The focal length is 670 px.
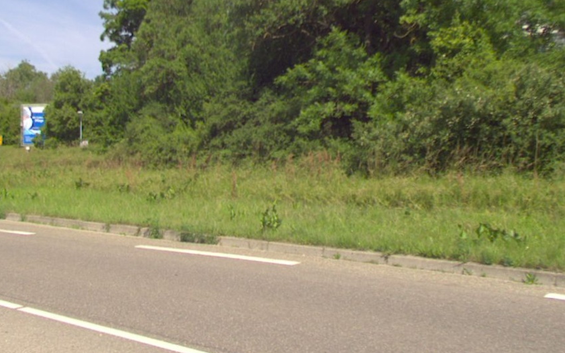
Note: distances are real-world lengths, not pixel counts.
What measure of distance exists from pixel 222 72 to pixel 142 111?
14.9 ft

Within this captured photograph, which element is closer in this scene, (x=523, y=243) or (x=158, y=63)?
(x=523, y=243)

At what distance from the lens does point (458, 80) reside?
18144mm

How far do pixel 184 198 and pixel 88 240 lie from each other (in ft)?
14.4

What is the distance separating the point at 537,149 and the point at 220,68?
51.8 ft

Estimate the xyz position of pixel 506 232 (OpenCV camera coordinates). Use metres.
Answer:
(3.12, 0.76, 10.14)

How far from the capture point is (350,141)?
21.5 metres

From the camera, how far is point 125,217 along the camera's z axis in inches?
553

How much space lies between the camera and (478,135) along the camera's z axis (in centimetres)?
1692

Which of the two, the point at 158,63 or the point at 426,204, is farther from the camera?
the point at 158,63

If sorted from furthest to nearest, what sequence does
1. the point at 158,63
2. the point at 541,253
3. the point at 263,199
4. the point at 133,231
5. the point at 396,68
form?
1. the point at 158,63
2. the point at 396,68
3. the point at 263,199
4. the point at 133,231
5. the point at 541,253

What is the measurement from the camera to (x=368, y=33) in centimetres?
2744

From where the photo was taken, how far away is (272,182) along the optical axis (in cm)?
1547

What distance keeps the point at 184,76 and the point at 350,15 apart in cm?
774

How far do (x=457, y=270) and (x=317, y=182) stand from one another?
6.30 m

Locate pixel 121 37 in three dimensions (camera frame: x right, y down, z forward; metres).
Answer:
(-10.57, -8.87, 42.62)

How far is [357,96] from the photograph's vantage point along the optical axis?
20.8m

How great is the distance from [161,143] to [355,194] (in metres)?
14.4

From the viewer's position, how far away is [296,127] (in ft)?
71.8

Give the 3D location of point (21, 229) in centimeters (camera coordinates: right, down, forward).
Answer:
(-556, 111, 1369)

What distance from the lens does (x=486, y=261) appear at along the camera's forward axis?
27.8ft

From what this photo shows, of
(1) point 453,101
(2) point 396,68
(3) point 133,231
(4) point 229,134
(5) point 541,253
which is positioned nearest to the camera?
(5) point 541,253

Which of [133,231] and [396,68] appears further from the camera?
[396,68]
